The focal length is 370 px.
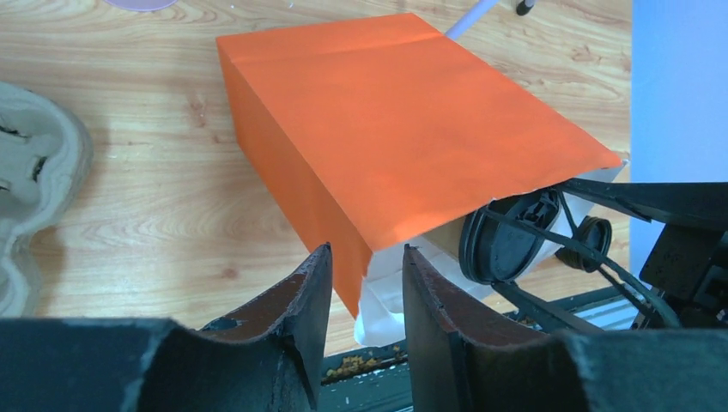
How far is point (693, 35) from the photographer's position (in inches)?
26.63

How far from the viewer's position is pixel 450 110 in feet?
0.842

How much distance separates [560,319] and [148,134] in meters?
0.377

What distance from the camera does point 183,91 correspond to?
0.366 metres

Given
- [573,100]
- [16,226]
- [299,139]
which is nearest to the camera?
[299,139]

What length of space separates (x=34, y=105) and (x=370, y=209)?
0.840 feet

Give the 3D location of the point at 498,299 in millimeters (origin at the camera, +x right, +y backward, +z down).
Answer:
(198, -576, 139)

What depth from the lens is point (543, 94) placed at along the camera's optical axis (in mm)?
609

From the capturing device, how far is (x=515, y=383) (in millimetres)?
46

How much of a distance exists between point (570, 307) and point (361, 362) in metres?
0.417

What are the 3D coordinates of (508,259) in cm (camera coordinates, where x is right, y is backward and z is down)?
(9.1, -24.5, 3.3)

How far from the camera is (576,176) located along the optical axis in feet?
0.740

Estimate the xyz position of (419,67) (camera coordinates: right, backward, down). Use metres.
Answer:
(0.038, -0.292, -0.112)

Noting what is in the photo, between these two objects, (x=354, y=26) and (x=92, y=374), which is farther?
(x=354, y=26)

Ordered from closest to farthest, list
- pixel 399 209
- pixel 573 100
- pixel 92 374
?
pixel 92 374 → pixel 399 209 → pixel 573 100

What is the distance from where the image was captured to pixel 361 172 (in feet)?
0.683

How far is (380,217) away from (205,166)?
0.860ft

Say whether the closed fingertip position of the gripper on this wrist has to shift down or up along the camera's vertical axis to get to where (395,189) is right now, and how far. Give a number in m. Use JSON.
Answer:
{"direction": "up", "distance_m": 0.028}

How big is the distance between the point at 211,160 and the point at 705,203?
0.386 metres

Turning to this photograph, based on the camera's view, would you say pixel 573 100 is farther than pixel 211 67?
Yes

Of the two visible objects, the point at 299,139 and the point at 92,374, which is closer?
the point at 92,374

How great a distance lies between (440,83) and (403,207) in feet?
0.434

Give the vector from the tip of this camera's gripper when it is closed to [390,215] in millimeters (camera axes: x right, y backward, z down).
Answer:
(11, -39, -14)

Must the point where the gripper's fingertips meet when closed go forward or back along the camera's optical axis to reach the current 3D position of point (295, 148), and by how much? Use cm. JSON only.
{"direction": "forward", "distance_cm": 7.0}

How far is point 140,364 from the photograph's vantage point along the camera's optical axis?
0.103 feet

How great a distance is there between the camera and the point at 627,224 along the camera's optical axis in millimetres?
737

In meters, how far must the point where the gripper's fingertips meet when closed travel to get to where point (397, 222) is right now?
0.041
